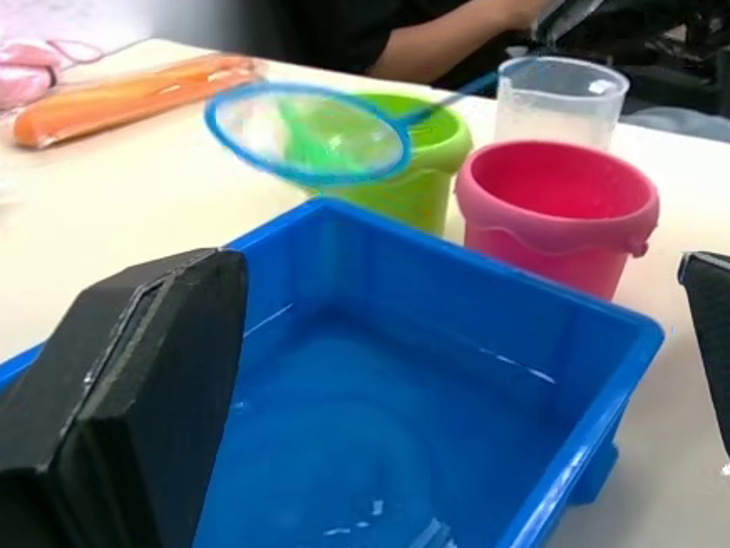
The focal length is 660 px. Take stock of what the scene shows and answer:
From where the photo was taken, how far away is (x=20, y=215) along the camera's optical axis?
0.494m

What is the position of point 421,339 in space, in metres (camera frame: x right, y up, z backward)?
(0.029, -0.034, -0.340)

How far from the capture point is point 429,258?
31.8cm

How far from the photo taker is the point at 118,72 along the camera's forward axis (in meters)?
0.785

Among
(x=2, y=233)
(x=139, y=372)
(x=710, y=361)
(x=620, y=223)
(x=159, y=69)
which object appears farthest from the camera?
(x=159, y=69)

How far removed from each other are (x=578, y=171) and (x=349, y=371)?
18.2 cm

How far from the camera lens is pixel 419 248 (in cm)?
31.9

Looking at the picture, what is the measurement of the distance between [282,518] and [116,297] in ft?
0.692

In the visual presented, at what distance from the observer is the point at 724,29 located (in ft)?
1.024

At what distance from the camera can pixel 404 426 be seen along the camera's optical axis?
303 mm

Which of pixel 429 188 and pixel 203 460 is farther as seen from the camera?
pixel 429 188

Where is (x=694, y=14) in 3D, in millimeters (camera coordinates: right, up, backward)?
(161, 128, -311)

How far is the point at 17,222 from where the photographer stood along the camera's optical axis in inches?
19.04

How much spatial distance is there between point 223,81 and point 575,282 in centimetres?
53.2

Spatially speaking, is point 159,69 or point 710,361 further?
point 159,69

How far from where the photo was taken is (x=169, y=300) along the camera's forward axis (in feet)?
0.236

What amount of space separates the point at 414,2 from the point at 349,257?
81.2 cm
